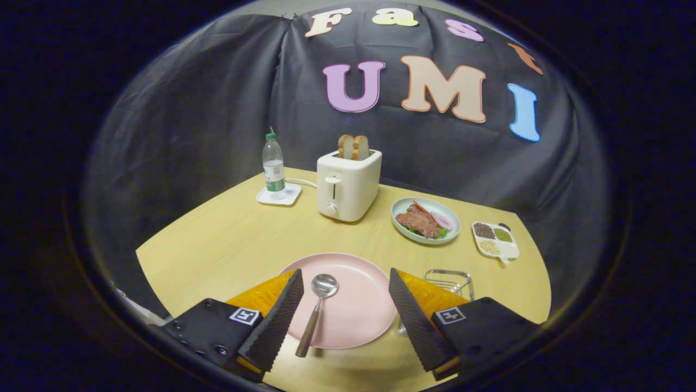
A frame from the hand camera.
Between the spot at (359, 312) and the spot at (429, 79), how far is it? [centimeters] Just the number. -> 82.2
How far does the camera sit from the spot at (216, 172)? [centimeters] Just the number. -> 70.3
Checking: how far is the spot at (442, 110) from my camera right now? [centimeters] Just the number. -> 51.4
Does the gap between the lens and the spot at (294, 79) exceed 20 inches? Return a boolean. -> true
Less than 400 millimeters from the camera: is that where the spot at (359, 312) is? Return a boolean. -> true
